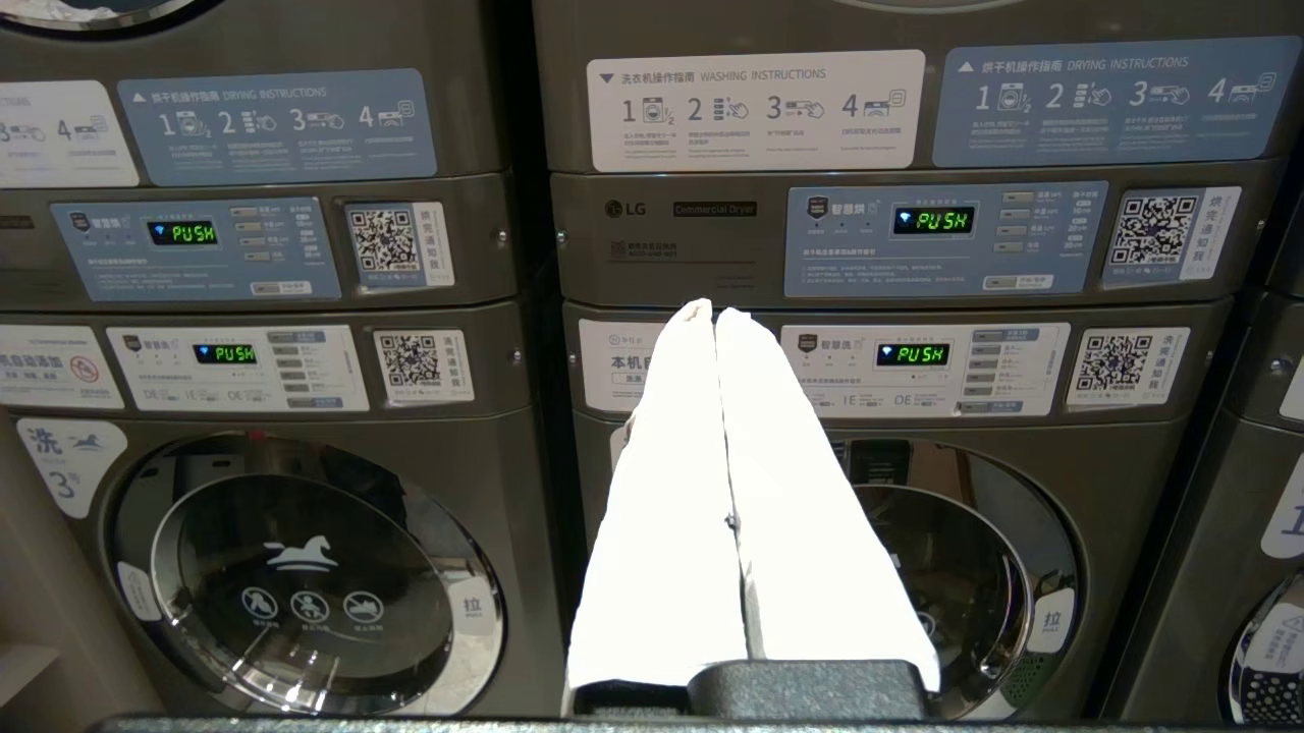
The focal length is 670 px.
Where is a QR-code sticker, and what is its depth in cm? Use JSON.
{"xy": [423, 354], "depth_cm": 72.1}
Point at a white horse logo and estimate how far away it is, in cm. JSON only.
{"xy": [301, 558], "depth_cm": 87.9}
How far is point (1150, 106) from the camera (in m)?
0.557
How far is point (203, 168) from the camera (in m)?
0.637
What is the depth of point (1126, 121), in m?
0.563
